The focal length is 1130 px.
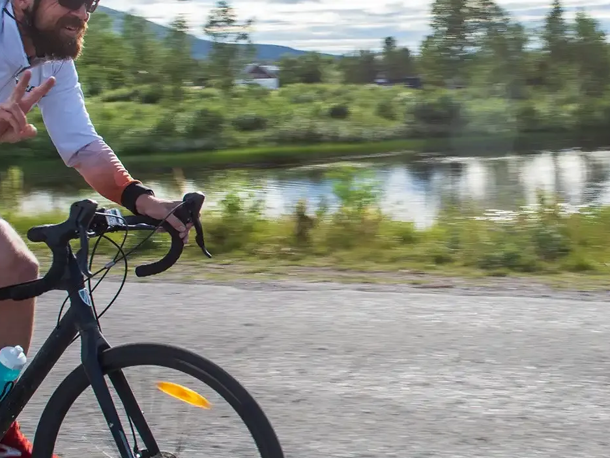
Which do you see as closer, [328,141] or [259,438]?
[259,438]

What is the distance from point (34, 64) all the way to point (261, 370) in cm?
288

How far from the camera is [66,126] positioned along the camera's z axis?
3656mm

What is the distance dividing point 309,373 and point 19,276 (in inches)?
108

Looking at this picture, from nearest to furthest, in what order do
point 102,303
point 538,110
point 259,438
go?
1. point 259,438
2. point 102,303
3. point 538,110

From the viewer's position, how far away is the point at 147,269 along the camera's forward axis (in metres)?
3.00

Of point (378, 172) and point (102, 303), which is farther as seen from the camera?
point (378, 172)

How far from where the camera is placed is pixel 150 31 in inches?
2847

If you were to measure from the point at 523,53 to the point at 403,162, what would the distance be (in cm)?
3011

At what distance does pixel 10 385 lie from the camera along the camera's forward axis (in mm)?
3190

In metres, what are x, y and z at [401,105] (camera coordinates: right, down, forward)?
(5.58, -7.16, 64.94)

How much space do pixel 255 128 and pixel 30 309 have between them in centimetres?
5533

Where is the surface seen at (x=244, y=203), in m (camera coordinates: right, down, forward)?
(-0.71, -0.30, 13.22)

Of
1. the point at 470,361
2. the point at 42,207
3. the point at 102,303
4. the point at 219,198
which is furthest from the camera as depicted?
the point at 42,207

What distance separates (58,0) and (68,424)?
1198 mm

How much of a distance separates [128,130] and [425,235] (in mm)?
42186

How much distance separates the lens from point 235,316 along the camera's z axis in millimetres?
7514

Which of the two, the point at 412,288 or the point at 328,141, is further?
the point at 328,141

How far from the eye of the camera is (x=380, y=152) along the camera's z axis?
5009cm

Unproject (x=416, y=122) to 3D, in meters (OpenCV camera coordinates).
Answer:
(6.14, -5.82, 61.47)

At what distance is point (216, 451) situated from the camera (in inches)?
113

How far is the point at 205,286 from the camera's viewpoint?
8.98 metres

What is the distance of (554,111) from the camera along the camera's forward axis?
2425 inches
